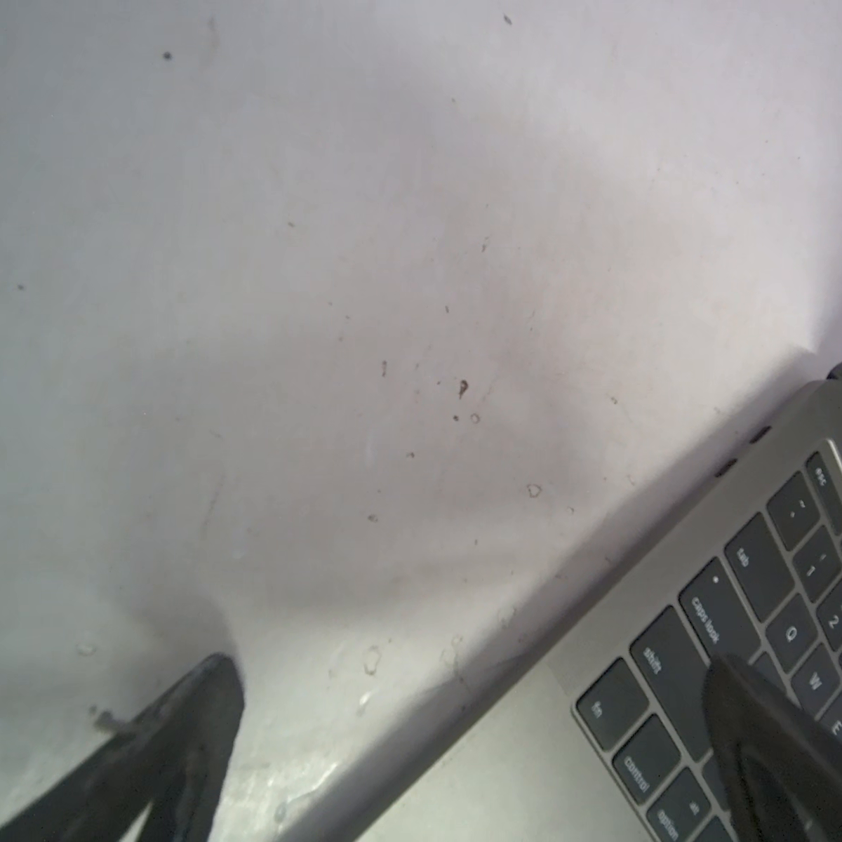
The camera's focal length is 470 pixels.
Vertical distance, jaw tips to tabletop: 0.8 in
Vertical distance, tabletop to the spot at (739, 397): 0.0 in
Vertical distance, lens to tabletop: 4.2 in
